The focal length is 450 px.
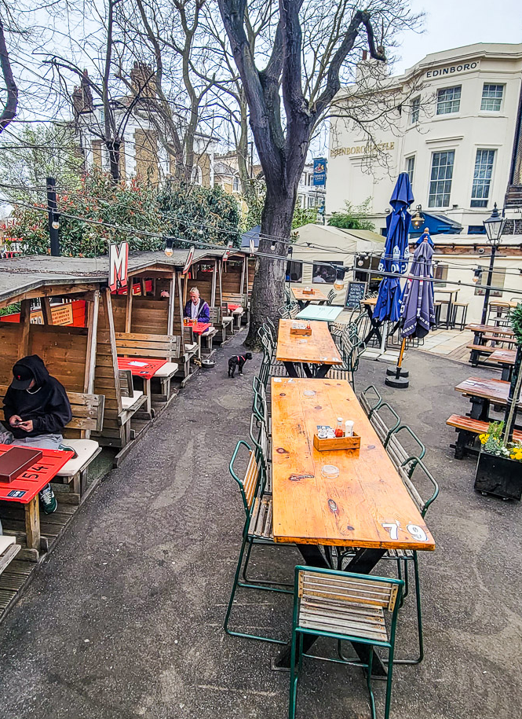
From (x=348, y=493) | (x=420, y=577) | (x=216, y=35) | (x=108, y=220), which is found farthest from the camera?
(x=216, y=35)

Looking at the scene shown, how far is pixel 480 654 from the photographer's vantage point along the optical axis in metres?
3.27

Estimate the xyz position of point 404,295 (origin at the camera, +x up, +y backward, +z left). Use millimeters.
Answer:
(1322, -9557, -2987)

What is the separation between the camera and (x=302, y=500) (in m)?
2.97

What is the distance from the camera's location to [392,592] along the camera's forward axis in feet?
8.45

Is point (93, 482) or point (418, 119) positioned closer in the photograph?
point (93, 482)

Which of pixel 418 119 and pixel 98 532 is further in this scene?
pixel 418 119

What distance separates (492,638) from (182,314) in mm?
7179

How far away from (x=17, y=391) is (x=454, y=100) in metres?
25.2

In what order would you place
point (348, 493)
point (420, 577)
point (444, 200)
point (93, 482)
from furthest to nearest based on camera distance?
point (444, 200) → point (93, 482) → point (420, 577) → point (348, 493)

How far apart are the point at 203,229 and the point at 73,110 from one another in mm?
5224

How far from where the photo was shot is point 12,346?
5.55 meters

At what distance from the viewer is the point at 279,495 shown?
3.01 meters

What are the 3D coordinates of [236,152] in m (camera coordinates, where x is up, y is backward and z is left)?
(8.62, -18.87, 1.03)

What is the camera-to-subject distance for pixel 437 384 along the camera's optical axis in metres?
10.1

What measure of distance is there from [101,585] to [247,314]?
13770 millimetres

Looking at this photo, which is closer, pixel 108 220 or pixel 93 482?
pixel 93 482

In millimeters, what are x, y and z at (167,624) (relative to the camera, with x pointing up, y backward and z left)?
(-2002, -3342, 709)

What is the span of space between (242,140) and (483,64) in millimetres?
12421

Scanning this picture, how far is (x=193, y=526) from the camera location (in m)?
4.59

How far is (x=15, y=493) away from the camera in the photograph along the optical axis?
3570 mm

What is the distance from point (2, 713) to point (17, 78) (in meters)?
10.4

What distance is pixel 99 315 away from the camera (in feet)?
19.9
